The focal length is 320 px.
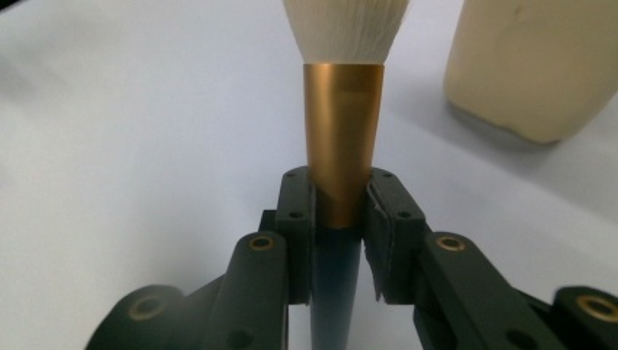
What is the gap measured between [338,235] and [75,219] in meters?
0.216

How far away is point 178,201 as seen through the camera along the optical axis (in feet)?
0.697

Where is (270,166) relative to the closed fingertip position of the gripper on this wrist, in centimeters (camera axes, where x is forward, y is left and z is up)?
(10.2, 3.4, 1.1)

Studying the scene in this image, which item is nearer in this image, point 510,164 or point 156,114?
point 510,164

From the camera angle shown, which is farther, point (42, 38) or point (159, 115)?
point (42, 38)

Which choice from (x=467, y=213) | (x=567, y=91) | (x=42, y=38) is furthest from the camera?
(x=42, y=38)

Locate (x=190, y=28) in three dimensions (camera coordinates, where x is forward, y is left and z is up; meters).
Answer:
(0.307, 0.115, 0.142)

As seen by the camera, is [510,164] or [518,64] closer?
[518,64]

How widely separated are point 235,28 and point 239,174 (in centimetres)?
16.0

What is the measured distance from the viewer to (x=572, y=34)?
13.1 cm

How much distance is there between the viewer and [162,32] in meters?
0.311

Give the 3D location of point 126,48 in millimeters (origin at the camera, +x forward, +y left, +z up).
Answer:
(307, 178, 123)

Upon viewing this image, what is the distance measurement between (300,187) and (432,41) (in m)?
0.217

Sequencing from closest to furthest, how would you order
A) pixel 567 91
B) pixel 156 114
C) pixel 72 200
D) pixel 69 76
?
pixel 567 91
pixel 72 200
pixel 156 114
pixel 69 76

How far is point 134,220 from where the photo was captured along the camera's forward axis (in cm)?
21.1

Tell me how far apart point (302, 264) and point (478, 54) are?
0.515ft

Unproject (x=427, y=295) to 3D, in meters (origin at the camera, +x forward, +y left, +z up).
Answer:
(0.068, -0.026, -0.026)

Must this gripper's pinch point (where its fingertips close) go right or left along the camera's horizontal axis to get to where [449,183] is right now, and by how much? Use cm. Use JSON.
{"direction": "right", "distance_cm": 7.5}

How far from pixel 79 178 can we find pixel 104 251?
70 millimetres

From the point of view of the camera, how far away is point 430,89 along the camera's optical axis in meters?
0.224

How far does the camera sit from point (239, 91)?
0.253 m

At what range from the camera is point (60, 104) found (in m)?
0.283

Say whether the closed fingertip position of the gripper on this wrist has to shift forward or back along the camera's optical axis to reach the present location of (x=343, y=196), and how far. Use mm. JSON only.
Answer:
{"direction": "back", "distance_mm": 31}

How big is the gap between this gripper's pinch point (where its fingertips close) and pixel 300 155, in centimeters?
10.5

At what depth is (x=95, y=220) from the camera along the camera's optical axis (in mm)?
216

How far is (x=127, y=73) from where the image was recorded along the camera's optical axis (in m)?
0.288

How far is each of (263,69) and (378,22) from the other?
21.3 cm
